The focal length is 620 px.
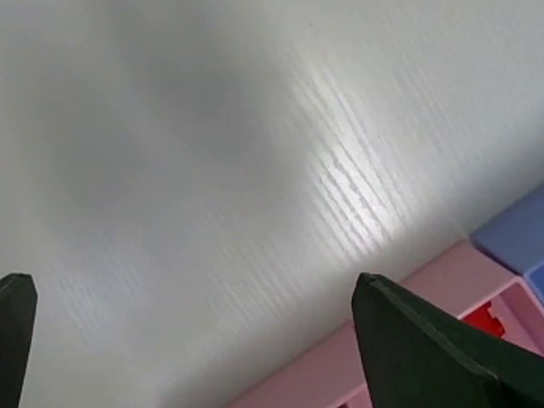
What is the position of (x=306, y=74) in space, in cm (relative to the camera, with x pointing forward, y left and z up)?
(32.6, -1.7, 6.7)

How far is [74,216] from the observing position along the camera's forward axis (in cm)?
33.5

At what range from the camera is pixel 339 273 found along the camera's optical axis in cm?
34.3

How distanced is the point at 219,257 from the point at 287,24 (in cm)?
12.9

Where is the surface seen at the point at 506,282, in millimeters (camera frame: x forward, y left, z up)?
(271, -98, -33)

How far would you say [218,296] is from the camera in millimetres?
344

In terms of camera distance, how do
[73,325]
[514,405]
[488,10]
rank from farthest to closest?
1. [73,325]
2. [488,10]
3. [514,405]

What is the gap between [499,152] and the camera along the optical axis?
1.098 feet

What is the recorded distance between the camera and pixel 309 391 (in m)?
0.304

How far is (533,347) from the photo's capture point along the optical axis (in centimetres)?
34.7

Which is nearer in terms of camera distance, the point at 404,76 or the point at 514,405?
the point at 514,405

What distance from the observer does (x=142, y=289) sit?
34.2 centimetres

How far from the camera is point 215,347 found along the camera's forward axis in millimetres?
349

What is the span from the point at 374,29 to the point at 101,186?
0.166m

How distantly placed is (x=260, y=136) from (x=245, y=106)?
0.70 inches

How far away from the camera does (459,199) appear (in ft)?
1.109

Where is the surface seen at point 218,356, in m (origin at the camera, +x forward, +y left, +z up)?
(0.350, 0.031, -0.086)

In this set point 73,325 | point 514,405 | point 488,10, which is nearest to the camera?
point 514,405

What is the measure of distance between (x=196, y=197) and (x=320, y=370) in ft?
0.363

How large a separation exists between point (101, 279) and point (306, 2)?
0.185 m

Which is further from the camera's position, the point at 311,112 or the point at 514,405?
the point at 311,112

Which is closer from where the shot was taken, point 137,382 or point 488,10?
point 488,10

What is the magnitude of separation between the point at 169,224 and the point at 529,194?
189mm
